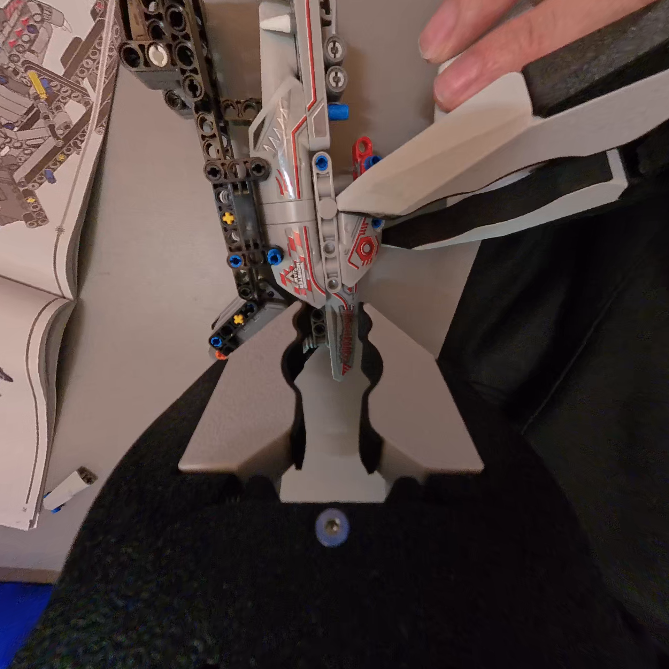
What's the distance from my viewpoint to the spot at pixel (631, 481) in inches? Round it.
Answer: 6
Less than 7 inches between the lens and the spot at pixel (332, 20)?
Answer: yes
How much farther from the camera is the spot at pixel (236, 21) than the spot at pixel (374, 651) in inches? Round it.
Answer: 4
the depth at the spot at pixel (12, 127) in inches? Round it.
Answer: 5
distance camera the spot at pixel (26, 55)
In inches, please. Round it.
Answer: 5
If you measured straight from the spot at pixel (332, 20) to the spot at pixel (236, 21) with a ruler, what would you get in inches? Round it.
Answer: 3
